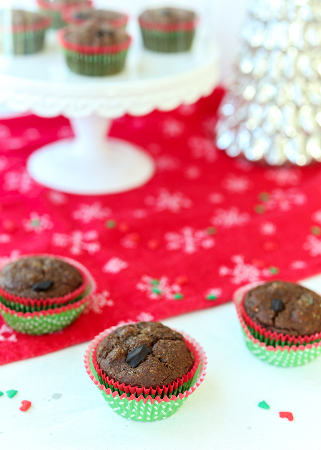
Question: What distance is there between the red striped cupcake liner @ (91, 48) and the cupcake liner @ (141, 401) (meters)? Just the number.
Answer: 0.32

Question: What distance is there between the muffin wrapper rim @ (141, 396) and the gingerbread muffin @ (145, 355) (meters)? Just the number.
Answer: 0.03

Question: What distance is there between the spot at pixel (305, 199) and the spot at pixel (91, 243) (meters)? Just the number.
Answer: 0.22

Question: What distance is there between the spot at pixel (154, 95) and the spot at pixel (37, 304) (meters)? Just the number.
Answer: 0.22

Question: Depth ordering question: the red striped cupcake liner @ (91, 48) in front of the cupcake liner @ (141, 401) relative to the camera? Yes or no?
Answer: no

